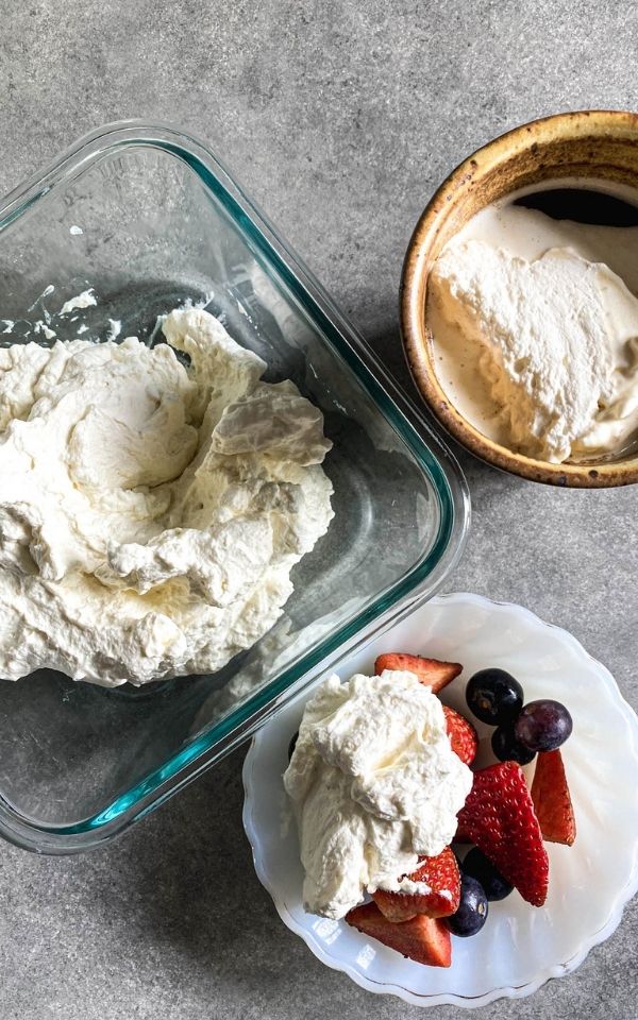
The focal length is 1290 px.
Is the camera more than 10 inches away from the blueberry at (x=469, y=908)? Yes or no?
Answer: Yes.
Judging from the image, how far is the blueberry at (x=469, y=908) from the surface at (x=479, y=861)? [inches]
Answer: Estimated: 0.7 inches.
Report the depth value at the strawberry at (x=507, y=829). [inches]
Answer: 15.6 inches, roughly.
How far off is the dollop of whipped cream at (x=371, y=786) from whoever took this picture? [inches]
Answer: I'd estimate 14.5 inches.
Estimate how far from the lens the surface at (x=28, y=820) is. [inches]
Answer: It's about 15.2 inches away.
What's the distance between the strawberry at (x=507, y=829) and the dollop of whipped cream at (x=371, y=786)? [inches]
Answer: Best guess: 2.2 inches.
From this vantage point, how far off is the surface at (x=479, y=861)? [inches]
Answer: That's 16.1 inches.
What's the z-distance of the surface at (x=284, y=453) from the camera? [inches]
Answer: Its depth is about 14.4 inches.
